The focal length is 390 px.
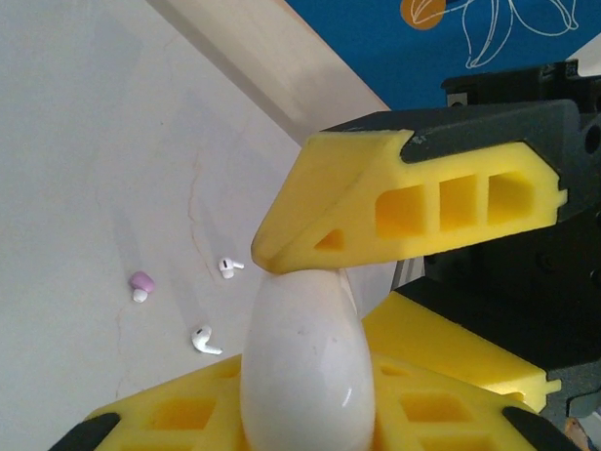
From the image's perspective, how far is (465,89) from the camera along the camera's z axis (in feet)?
0.413

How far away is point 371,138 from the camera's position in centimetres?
7.6

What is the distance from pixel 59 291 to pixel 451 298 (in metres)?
0.304

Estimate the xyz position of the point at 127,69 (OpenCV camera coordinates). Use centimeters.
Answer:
(-22.1, -19.8, 48.8)

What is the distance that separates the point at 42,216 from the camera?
33.0cm

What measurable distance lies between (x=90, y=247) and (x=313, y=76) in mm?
457

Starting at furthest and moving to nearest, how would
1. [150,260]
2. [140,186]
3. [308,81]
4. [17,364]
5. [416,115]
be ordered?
[308,81] → [140,186] → [150,260] → [17,364] → [416,115]

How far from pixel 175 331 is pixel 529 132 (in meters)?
0.336

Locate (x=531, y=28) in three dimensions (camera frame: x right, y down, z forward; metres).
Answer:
(0.310, -0.264, 0.508)

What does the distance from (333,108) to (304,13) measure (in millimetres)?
154

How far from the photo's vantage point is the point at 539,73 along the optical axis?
10.0cm

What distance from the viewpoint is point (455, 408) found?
62mm

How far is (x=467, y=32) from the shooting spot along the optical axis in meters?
0.536

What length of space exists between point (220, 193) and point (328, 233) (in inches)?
16.19

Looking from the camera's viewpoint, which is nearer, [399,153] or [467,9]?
[399,153]

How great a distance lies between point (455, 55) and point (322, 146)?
0.566 metres

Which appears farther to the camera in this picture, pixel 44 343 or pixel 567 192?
pixel 44 343

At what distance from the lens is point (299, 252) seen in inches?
2.97

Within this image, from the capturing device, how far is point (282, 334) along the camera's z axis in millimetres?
57

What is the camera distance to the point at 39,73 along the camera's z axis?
1.331 ft

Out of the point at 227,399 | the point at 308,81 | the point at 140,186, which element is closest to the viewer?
the point at 227,399

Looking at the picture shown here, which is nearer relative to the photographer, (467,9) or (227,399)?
(227,399)

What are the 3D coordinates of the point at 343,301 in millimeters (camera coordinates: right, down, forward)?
(8, 14, 69)
